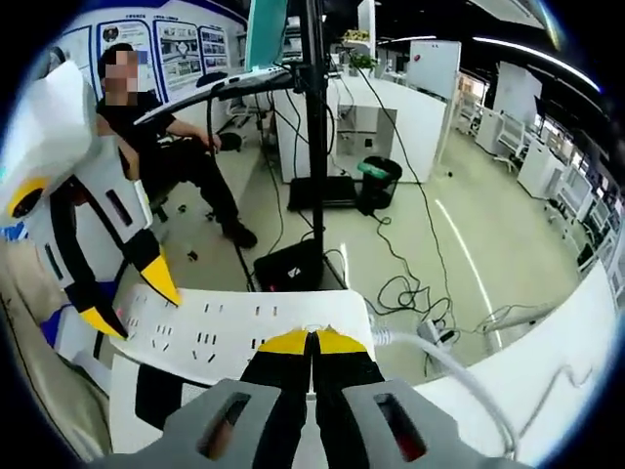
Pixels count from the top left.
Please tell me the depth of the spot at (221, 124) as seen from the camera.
104.6in.
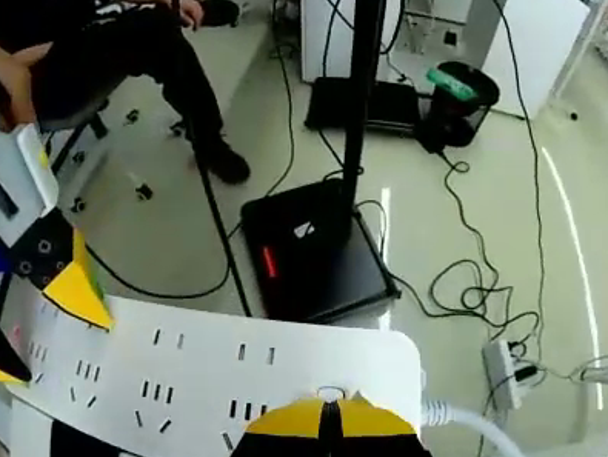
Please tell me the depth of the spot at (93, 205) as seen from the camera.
44.0in.
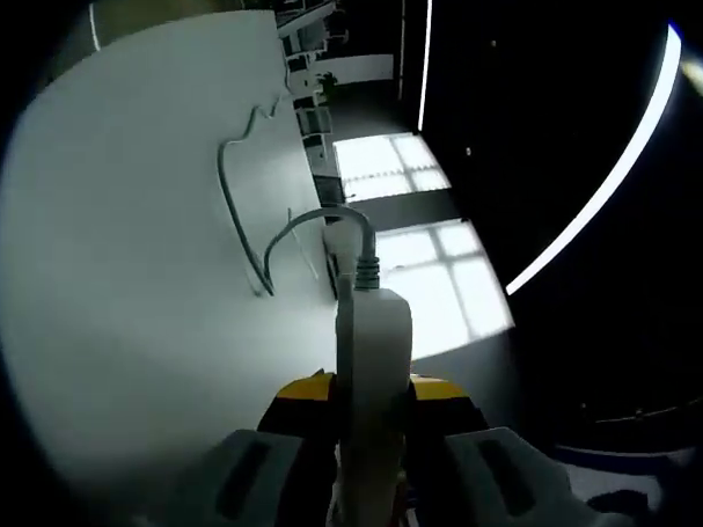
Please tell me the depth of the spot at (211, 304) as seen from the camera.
5.5in.
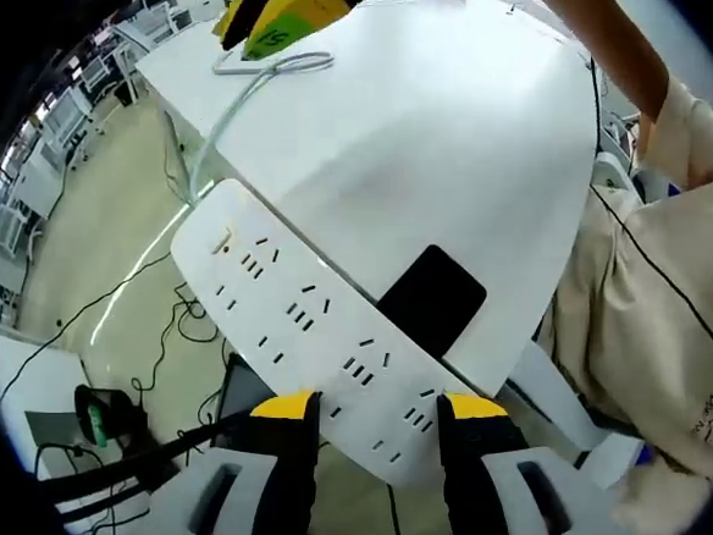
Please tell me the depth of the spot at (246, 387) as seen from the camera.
29.5in.
